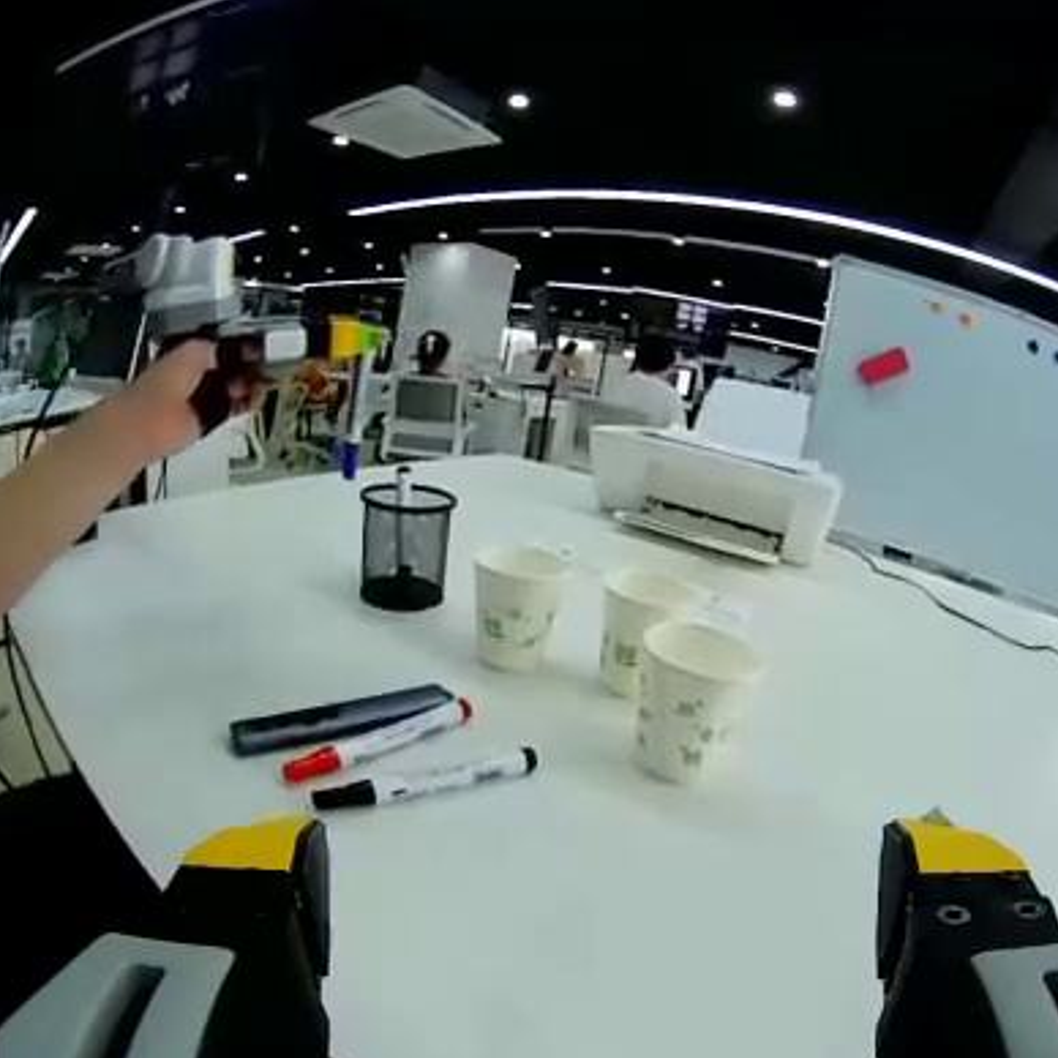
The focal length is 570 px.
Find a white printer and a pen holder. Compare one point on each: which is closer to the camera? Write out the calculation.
White printer: pixel (743, 503), depth ≈ 92.6 cm
Pen holder: pixel (410, 522), depth ≈ 46.9 cm
Depths: 46.9 < 92.6
Closer: pen holder
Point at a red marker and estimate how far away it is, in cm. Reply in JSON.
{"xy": [323, 762], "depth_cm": 27.7}
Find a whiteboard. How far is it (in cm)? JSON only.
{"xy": [1002, 462], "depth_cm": 99.7}
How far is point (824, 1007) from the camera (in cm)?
18.5
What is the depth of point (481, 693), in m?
0.399
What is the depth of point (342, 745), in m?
0.291
